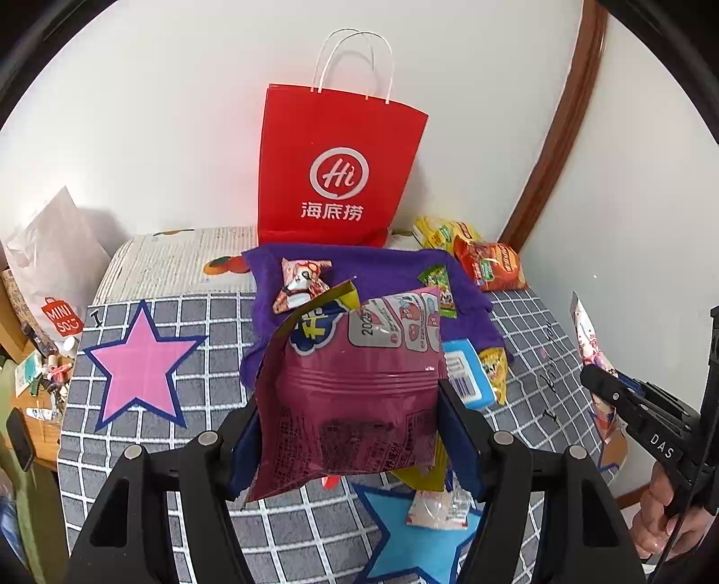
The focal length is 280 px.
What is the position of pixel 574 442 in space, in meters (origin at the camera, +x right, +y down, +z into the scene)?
(0.354, 0.210, 0.302)

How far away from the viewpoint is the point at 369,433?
0.094 metres

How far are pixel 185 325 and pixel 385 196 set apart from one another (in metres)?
0.348

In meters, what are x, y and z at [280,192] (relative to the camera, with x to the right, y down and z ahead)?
(-0.107, -0.171, 0.360)

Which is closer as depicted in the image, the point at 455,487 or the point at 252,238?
the point at 455,487

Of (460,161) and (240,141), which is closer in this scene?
(240,141)

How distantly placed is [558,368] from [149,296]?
27.71 inches

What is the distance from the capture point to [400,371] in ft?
0.324

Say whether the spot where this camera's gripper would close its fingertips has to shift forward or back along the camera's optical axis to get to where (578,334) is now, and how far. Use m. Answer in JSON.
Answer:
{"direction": "forward", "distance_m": 0.037}

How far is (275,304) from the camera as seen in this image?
1.088 feet

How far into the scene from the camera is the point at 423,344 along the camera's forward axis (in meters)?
0.106

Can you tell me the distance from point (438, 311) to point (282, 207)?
337 millimetres

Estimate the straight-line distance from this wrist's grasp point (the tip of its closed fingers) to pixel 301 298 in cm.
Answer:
22.7

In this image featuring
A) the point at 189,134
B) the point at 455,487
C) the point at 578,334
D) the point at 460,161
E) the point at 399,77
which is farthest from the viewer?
the point at 460,161

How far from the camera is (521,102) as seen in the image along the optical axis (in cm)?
41.2

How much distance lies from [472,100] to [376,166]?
0.309 meters

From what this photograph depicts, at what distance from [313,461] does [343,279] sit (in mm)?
359

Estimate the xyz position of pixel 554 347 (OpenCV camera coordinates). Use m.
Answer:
(0.405, 0.071, 0.453)

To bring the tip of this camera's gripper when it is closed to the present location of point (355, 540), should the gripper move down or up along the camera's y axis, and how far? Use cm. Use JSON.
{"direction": "down", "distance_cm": 17.8}

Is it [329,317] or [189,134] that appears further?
[189,134]

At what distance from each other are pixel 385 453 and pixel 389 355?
3.9cm

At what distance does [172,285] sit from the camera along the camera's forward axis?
13.81 inches

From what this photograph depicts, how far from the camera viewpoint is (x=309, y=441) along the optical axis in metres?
0.091

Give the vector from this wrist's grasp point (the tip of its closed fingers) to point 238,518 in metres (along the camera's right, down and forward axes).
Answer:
(-0.108, 0.156, 0.056)

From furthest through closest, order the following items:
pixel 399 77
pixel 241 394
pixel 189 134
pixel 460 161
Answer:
1. pixel 460 161
2. pixel 399 77
3. pixel 189 134
4. pixel 241 394

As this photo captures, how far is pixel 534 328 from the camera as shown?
1.564ft

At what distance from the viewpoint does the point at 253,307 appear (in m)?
0.335
